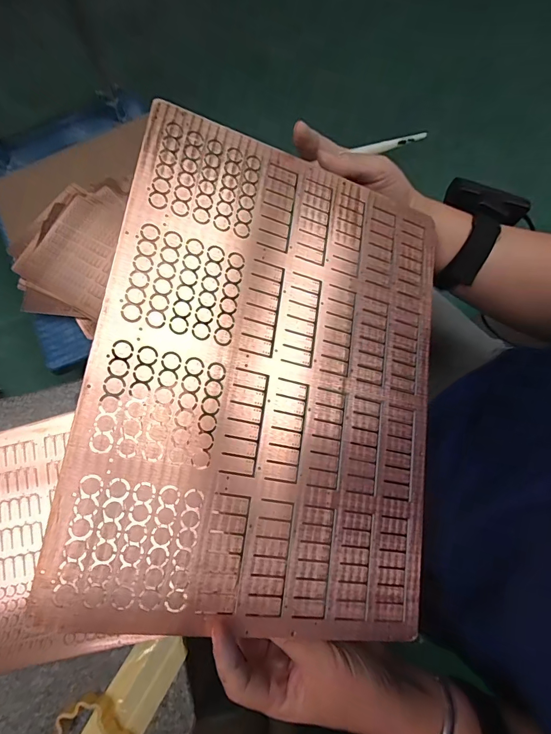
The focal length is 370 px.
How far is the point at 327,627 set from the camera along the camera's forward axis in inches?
8.80

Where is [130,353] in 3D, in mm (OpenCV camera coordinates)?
(-89, -8, 218)

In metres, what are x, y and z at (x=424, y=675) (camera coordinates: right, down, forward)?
(0.106, 0.223, 0.257)

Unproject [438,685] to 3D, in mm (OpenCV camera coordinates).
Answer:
(114, 226, 252)

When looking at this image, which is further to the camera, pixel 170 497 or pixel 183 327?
pixel 183 327

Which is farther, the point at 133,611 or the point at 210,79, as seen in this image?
the point at 210,79

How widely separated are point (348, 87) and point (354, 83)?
21 mm

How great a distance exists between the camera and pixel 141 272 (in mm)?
232

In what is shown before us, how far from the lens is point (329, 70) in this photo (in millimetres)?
1139

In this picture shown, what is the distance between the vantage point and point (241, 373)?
243mm

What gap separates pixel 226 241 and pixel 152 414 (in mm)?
129

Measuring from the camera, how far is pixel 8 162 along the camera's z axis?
0.95 metres

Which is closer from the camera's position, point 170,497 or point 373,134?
point 170,497

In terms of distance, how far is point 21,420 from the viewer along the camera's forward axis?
0.44 m

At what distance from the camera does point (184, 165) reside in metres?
0.26

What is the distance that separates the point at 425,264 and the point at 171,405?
241mm

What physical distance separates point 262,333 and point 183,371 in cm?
6.1

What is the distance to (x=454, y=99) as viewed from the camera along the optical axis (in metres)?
1.11

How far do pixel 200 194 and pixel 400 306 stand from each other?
0.17 meters

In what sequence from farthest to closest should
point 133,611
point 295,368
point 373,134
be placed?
point 373,134 > point 295,368 > point 133,611

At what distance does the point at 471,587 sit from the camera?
294 mm

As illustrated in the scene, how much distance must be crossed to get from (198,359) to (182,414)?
0.121 feet

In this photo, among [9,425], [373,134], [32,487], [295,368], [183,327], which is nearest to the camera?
[183,327]
